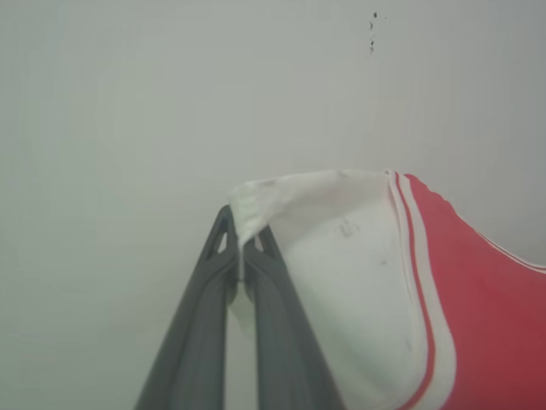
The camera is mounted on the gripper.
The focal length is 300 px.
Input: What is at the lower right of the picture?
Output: It is a piece of red and white fabric, possibly a garment.
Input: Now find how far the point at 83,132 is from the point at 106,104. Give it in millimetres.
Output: 39 mm
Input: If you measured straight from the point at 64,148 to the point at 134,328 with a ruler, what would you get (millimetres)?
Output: 235 mm
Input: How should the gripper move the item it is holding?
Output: Keep a firm pinch on the cloth and lift it slowly so that it doesn't slip or snag.
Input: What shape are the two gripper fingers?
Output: Long and tapered, narrowing towards the tips
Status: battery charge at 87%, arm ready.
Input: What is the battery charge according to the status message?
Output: 87%
